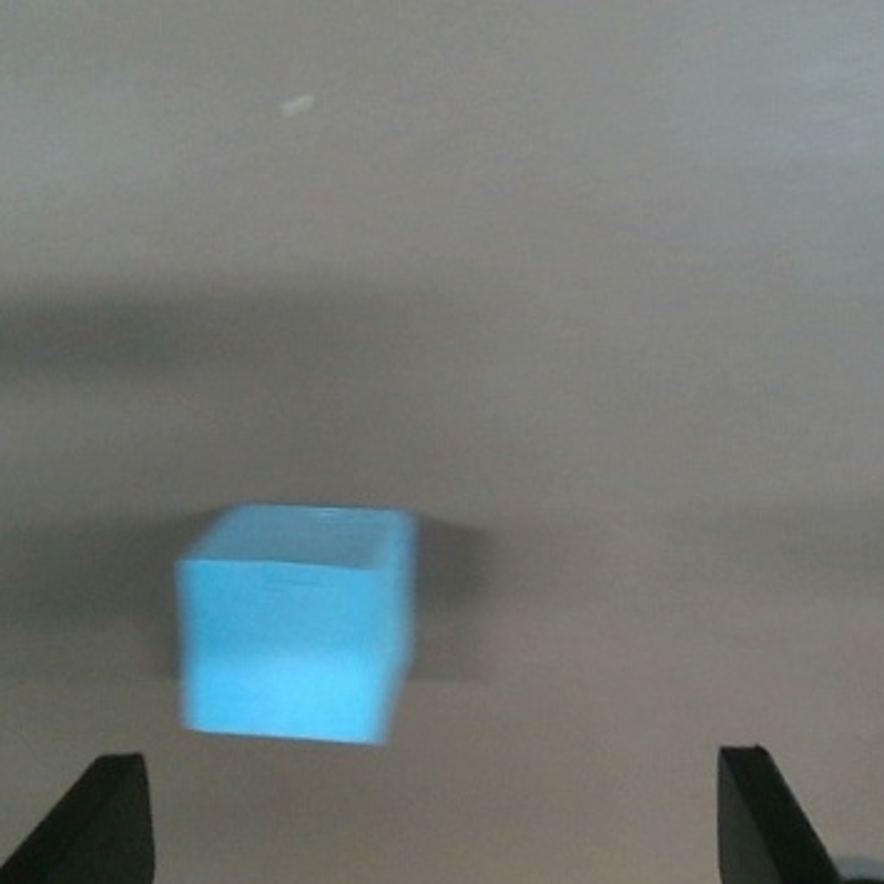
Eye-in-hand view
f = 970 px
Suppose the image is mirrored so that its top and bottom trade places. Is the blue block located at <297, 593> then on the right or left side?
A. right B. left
B
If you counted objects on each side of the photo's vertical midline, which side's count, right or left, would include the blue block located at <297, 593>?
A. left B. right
A
